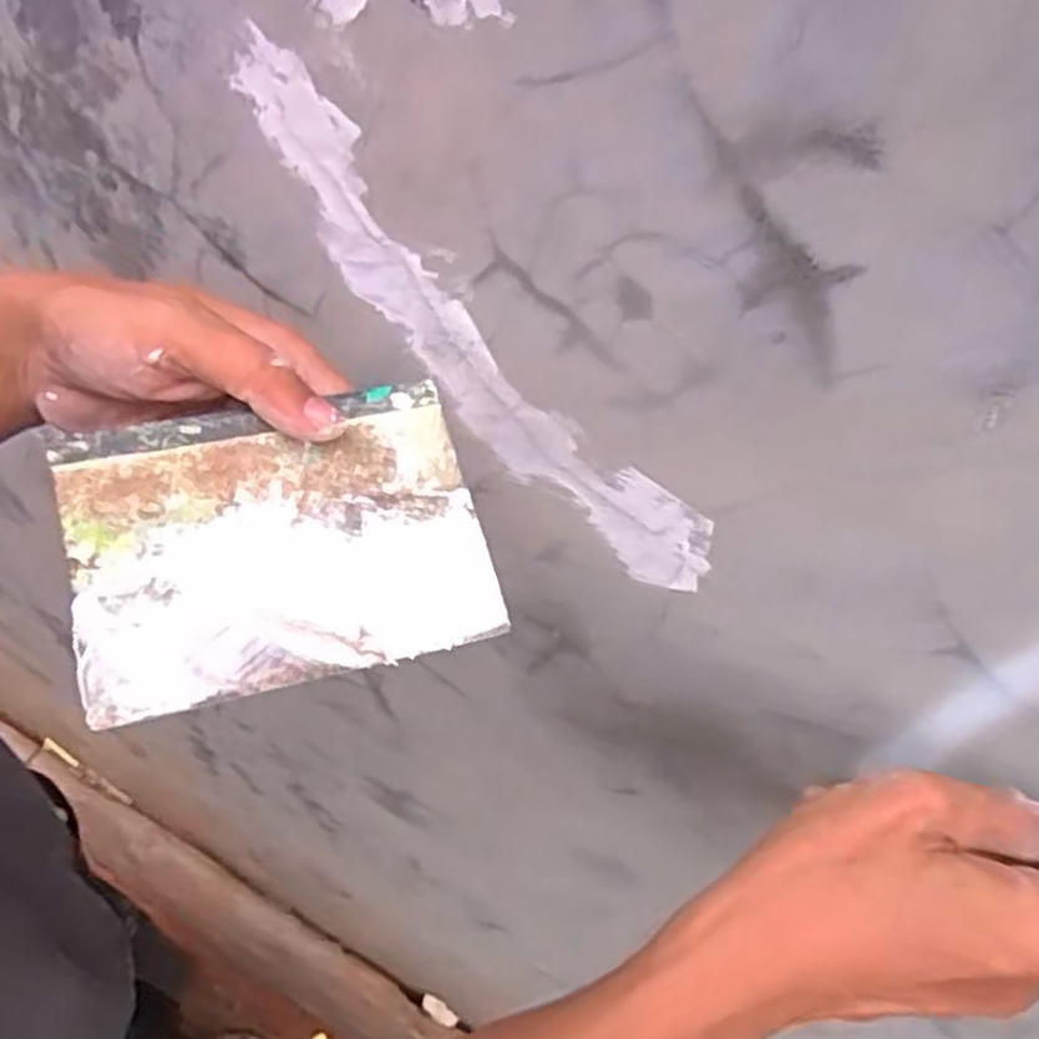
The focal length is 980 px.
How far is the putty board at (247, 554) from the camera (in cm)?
28.7
